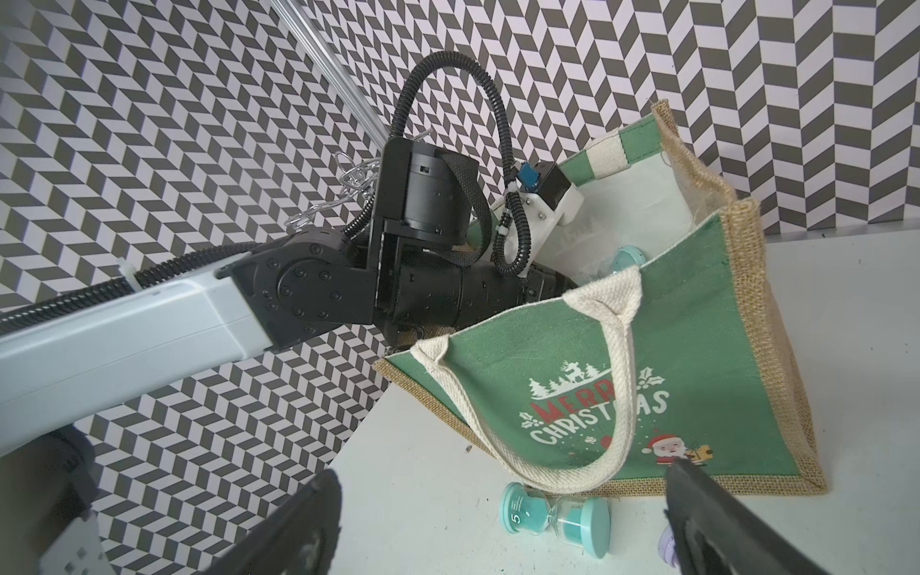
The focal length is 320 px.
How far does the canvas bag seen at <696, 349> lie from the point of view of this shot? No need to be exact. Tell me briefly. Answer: About 19 cm from the camera.
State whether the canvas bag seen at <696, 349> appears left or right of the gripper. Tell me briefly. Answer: Hmm, right.
